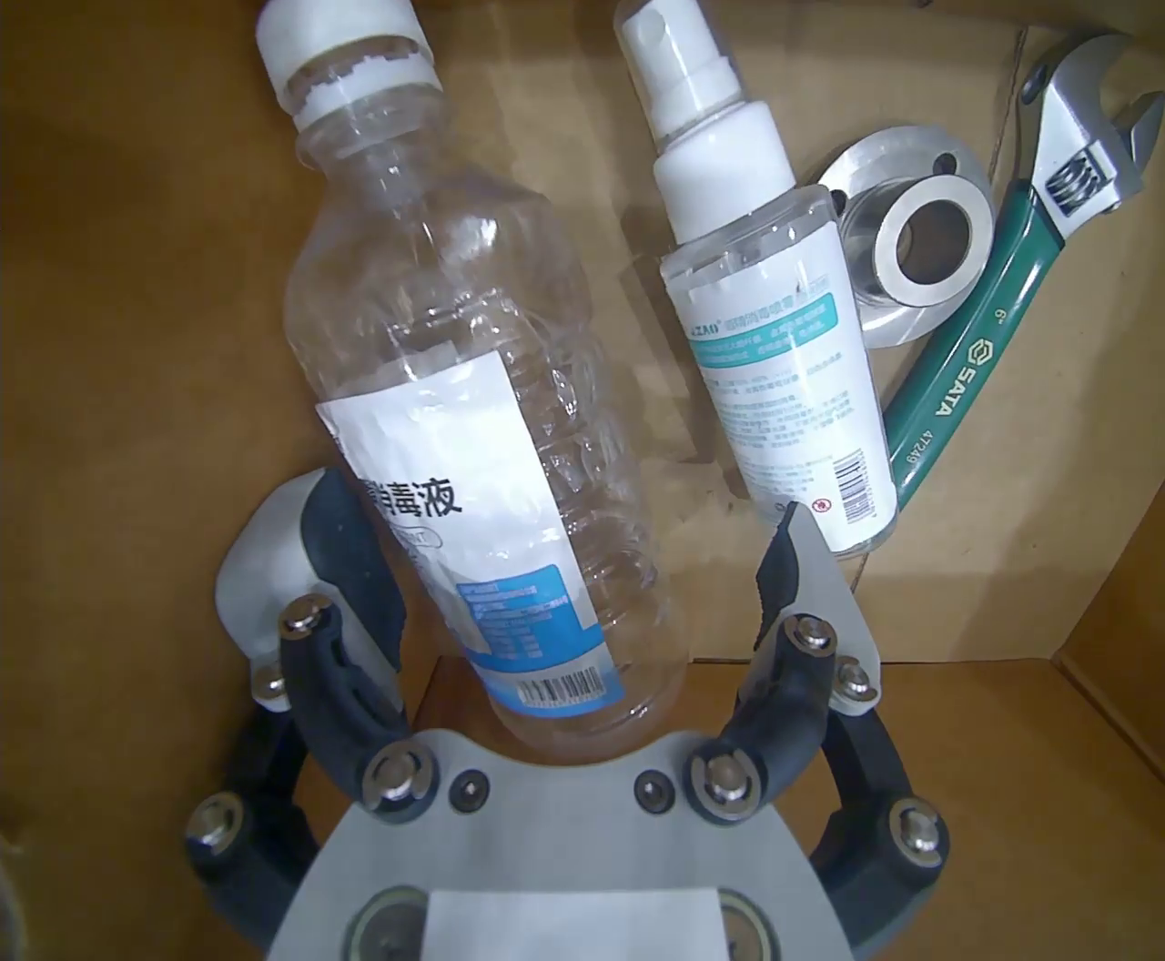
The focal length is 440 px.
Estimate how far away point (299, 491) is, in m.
0.101
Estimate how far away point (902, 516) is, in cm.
15.4
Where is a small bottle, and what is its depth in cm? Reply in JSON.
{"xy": [758, 281], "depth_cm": 9.1}
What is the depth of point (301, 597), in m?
0.085
